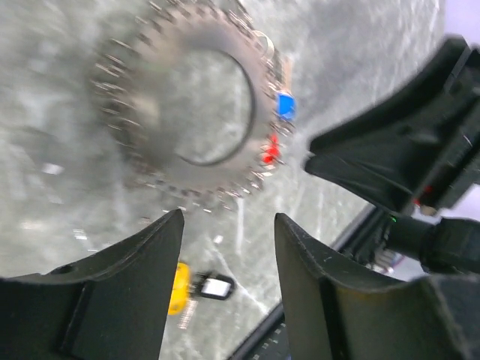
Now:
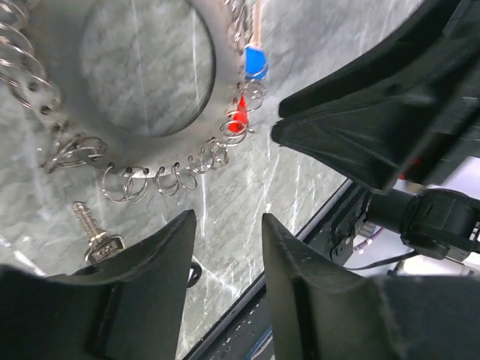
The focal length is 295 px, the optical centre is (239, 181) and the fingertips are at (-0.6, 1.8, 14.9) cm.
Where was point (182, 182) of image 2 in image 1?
[223, 204]
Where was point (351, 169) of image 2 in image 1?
[372, 195]
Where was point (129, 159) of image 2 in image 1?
[184, 183]
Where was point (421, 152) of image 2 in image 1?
[432, 181]
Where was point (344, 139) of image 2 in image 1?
[366, 170]
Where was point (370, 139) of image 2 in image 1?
[388, 170]
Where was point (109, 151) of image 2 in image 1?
[169, 176]
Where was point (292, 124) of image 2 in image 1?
[321, 157]
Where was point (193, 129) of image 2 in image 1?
[234, 159]
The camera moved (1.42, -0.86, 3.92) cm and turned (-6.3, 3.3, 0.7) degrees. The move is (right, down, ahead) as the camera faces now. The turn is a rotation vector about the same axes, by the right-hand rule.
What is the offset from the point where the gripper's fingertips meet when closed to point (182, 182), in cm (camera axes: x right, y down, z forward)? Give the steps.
Match in image 1: (223, 204)
Lens distortion: small
Without the rotation = (223, 204) rotated by (6.3, -3.3, -0.7) degrees = (206, 172)
Parallax in x = 206 − 182 = 24 px
Pixels from centre = 206 − 239 = -33 px
Depth = (focal length × move right − pixels from centre × move ahead) / parallax = (295 × 1.42 − (-33) × 3.92) / 24 = (418.9 − (-129.36)) / 24 = 548.26 / 24 = 22.8 cm
Right of the camera = (x − centre x) × depth / focal length = (182 − 239) × 22.8 / 295 = -4.4 cm
Down from the camera = (y − centre y) × depth / focal length = (182 − 181) × 22.8 / 295 = 0.1 cm
From the fingertips = (right, down, depth) − fingertips = (-4.4, 0.1, 22.8) − (-0.6, 1.8, 14.9) = (-3.8, -1.7, 7.9) cm
Would the fingertips close on that exact spot? no
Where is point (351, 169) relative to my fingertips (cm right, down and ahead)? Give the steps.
Match in image 1: (372, 195)
Lens distortion: small, but the point shifts too little to triangulate reliably
Estimated depth ≈ 18.6 cm
Right of the camera = (x − centre x) × depth / focal length = (351 − 239) × 18.6 / 295 = 7.1 cm
Down from the camera = (y − centre y) × depth / focal length = (169 − 181) × 18.6 / 295 = -0.8 cm
From the fingertips = (right, down, depth) − fingertips = (7.1, -0.8, 18.6) − (-0.6, 1.8, 14.9) = (7.7, -2.6, 3.7) cm
Would the fingertips close on that exact spot? no
